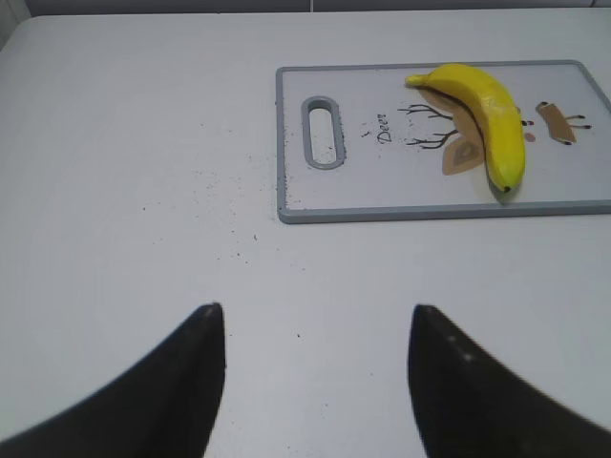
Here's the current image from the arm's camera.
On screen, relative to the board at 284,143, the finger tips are lower.
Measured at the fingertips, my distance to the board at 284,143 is 37cm.
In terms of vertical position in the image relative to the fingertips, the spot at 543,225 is further up.
